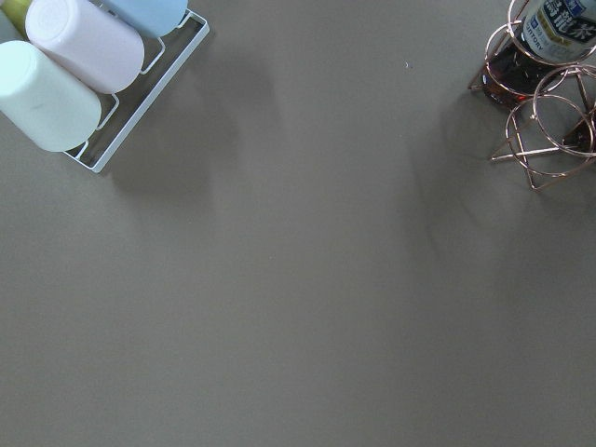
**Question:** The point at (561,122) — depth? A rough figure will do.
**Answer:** Approximately 49 centimetres.

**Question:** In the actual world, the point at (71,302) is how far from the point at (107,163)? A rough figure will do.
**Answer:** approx 16 centimetres

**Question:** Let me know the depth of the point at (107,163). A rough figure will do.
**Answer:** 51 centimetres or so.

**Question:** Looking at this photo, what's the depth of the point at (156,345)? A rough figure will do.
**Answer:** I'd estimate 46 centimetres.

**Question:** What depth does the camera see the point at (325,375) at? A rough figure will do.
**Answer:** Depth: 45 centimetres.

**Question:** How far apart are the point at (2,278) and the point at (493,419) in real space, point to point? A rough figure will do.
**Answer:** Roughly 54 centimetres.

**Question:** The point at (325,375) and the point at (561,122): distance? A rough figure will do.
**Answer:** Roughly 39 centimetres.

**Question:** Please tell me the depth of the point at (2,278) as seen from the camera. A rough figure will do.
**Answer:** I'd estimate 48 centimetres.

